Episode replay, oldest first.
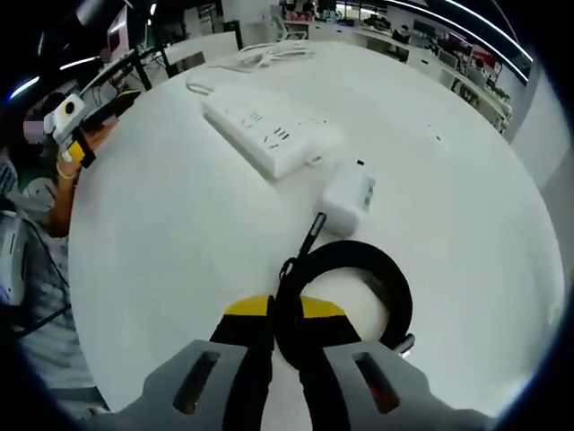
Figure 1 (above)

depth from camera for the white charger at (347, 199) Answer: 125 mm.
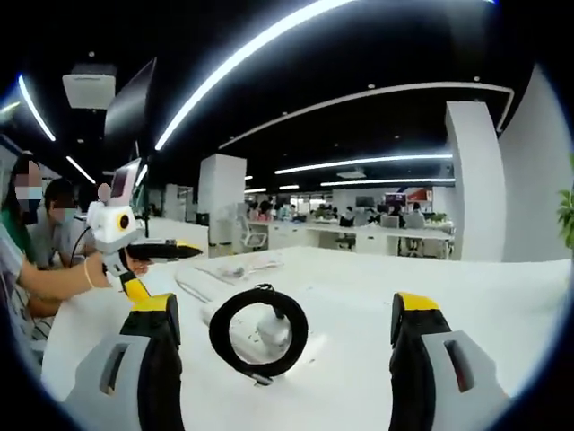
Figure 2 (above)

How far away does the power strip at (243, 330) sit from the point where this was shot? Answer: 232 mm.
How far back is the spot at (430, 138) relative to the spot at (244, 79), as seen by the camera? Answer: 649 mm.
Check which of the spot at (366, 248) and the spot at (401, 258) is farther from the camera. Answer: The spot at (366, 248).
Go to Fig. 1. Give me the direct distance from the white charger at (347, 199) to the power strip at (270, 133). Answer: 101 mm.
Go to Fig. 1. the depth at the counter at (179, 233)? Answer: 154 mm.
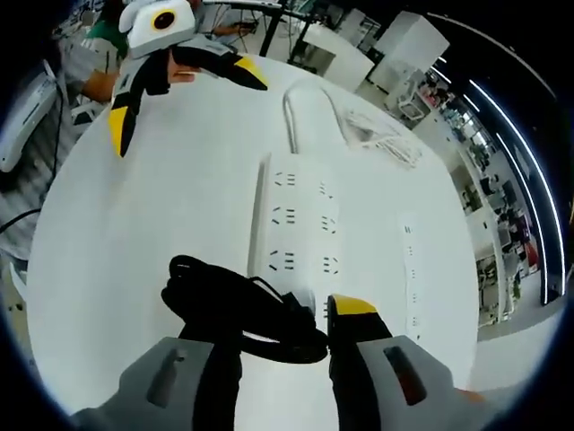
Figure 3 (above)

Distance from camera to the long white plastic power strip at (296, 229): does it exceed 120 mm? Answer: Yes.
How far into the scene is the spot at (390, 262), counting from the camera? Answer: 256 mm.
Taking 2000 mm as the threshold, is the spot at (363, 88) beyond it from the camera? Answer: Yes.
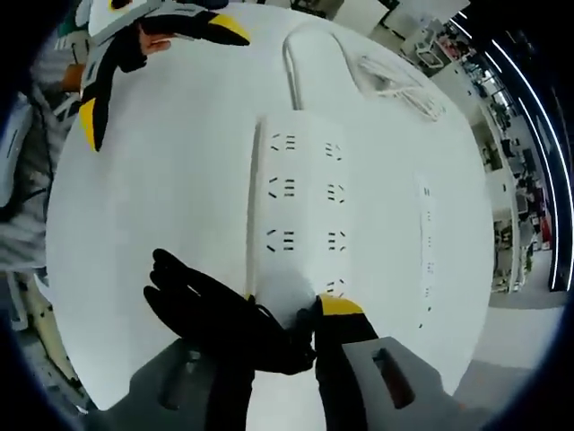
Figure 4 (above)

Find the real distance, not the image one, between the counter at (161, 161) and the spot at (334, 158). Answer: 183 mm.
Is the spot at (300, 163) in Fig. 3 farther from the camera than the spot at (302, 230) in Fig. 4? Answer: Yes.
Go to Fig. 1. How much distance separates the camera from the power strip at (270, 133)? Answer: 171 mm.
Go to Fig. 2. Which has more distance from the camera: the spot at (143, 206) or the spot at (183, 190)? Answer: The spot at (183, 190).
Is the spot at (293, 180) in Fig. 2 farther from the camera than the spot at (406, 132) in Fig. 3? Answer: Yes.
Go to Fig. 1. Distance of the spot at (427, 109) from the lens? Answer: 266 mm.
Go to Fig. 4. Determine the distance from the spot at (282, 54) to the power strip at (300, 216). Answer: 274 mm.
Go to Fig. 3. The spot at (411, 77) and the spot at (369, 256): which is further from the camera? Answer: The spot at (411, 77).
